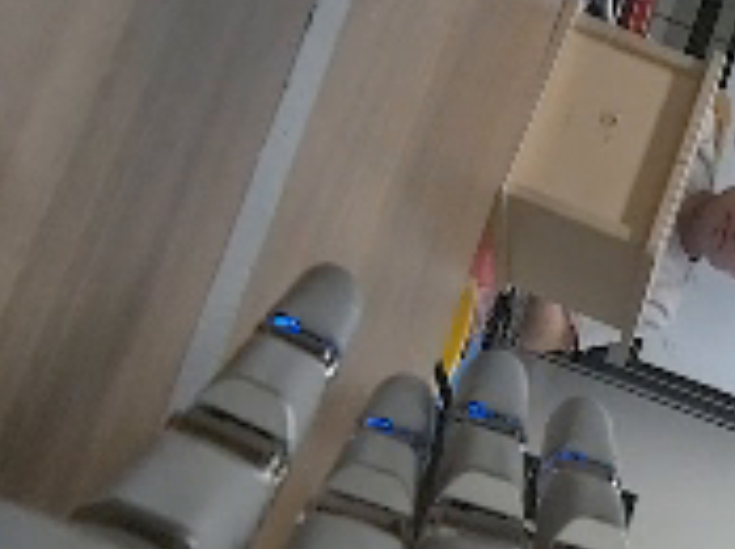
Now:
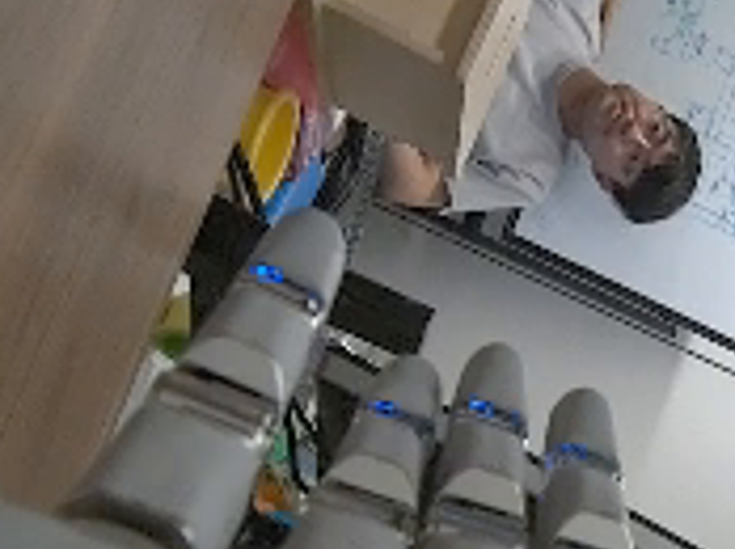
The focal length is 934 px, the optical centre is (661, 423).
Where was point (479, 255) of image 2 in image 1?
[604, 383]
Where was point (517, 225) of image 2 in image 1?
[641, 352]
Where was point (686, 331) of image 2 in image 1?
out of view
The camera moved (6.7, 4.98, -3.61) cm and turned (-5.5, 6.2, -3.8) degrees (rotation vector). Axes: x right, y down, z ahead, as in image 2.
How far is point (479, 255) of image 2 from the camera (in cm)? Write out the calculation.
Same point in image 1: (604, 383)
Lens distortion: small, but non-square pixels can throw off triangulation
Depth ≈ 215.4 cm
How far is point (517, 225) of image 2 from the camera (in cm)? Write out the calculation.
Same point in image 1: (641, 352)
Lens distortion: small, but non-square pixels can throw off triangulation
Depth ≈ 202.1 cm
